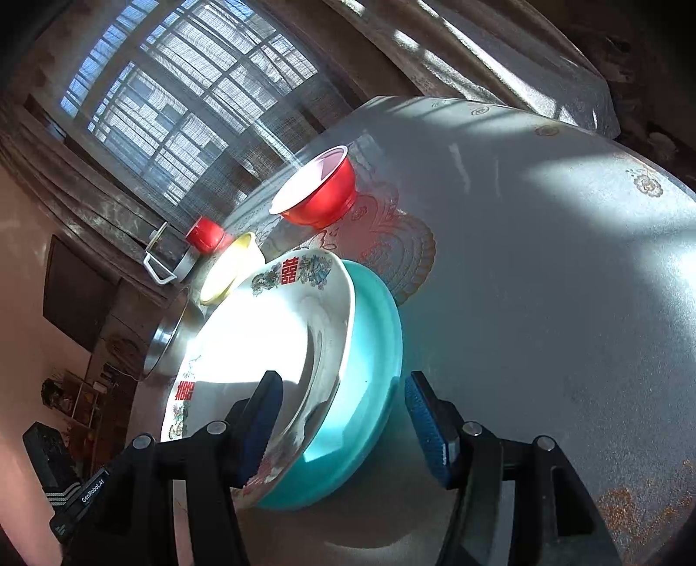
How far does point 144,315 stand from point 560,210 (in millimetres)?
1947

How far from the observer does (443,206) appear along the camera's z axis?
19.5cm

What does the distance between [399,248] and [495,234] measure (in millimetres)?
76

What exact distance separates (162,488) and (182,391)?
178 mm

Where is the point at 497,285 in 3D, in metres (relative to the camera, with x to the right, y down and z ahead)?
(0.088, -0.010, 0.133)

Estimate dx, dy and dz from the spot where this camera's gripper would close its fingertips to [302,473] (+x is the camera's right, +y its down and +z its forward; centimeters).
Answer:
(-2.0, 4.4, -2.0)

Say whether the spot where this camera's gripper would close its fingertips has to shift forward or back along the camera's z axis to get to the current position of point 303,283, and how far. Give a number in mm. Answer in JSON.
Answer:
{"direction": "forward", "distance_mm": 60}

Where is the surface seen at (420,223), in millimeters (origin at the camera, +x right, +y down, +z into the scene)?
(62, -65, 201)

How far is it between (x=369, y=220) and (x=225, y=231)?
0.577 metres

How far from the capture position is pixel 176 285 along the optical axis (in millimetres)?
798

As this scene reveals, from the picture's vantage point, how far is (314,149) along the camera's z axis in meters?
0.603

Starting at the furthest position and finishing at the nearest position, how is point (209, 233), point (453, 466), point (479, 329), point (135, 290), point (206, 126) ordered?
1. point (135, 290)
2. point (206, 126)
3. point (209, 233)
4. point (479, 329)
5. point (453, 466)

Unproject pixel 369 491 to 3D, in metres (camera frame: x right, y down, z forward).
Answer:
(0.014, 0.096, 0.113)

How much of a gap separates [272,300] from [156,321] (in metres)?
1.712

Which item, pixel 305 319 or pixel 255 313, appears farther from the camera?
pixel 255 313

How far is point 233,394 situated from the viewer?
0.637 ft

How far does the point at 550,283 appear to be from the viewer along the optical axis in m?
0.111

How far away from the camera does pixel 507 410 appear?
97 mm

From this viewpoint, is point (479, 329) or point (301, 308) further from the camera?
point (301, 308)

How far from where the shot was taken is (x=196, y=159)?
39.29 inches

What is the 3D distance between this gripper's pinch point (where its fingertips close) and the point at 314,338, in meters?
0.049

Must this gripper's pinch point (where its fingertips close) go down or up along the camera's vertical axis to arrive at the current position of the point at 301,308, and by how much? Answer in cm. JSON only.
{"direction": "up", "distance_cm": 3.4}

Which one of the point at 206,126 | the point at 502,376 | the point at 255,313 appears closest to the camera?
the point at 502,376

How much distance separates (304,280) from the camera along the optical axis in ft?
0.617

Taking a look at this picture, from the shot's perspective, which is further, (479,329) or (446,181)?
(446,181)

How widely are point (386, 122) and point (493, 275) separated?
0.412 metres

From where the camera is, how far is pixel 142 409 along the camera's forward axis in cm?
43.3
